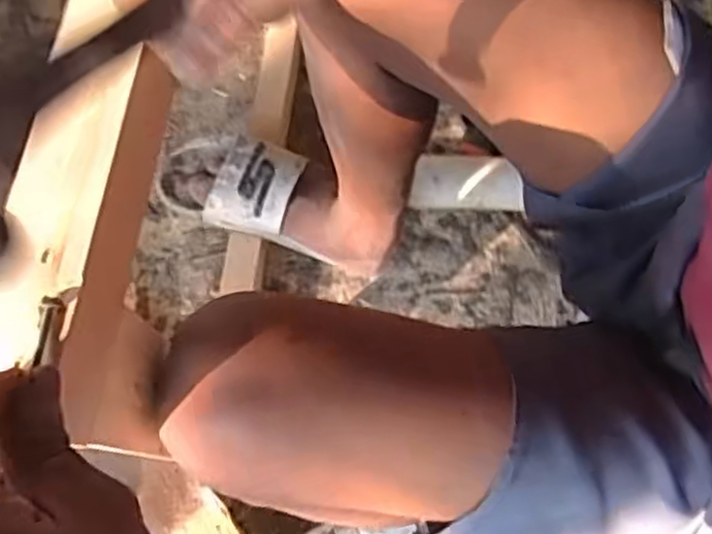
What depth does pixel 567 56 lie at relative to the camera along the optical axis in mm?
436

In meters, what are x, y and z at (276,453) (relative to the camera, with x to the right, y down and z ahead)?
(-0.039, 0.092, 0.374)

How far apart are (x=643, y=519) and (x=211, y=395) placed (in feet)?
0.91

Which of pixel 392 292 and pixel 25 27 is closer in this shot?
pixel 392 292

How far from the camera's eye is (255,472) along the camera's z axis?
0.38 meters

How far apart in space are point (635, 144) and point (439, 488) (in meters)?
0.25

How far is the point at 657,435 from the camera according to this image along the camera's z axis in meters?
0.43

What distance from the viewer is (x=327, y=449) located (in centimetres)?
37.7

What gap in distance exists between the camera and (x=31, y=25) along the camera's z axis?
95.7 centimetres

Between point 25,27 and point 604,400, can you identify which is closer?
point 604,400

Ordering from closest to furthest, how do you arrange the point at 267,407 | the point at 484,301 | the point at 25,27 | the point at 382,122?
the point at 267,407 → the point at 382,122 → the point at 484,301 → the point at 25,27

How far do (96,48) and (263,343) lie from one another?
191 millimetres

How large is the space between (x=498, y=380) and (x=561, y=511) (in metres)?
0.09

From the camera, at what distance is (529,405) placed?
1.328 ft

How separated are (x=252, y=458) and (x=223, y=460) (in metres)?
0.01

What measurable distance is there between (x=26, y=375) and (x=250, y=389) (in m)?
0.13

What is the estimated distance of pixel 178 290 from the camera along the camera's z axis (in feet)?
2.84

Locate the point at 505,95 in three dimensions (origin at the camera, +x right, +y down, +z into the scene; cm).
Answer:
(9.6, -11.0, 46.1)

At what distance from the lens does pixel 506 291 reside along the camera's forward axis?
2.789 feet

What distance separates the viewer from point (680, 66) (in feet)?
1.48

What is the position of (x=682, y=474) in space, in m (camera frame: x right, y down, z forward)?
(0.195, 0.124, 0.437)

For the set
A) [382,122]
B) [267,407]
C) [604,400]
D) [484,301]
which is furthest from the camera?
[484,301]

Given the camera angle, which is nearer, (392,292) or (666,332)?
(666,332)
